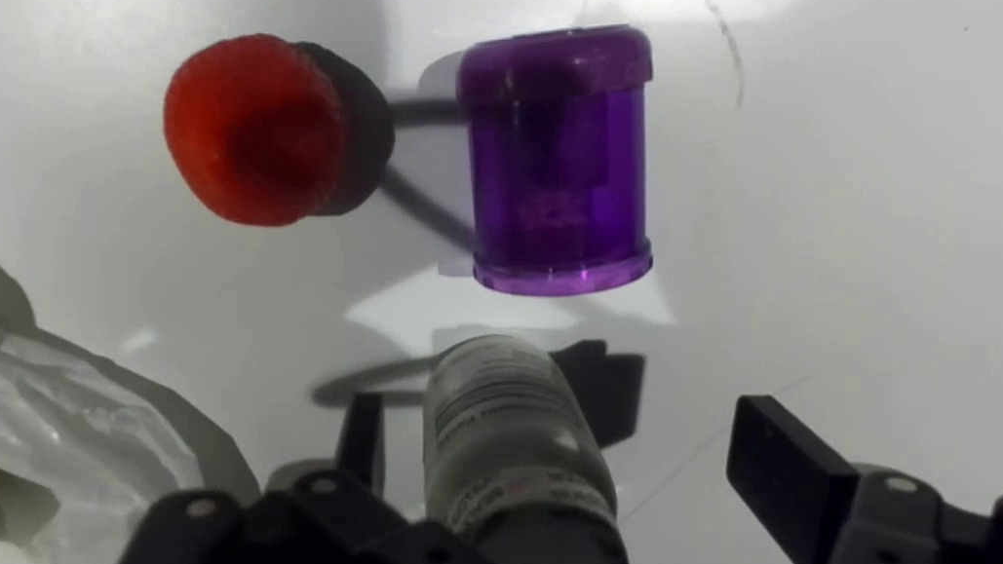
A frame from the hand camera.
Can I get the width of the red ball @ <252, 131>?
approx. 4.1 centimeters

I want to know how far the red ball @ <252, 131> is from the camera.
approx. 16.1 centimeters

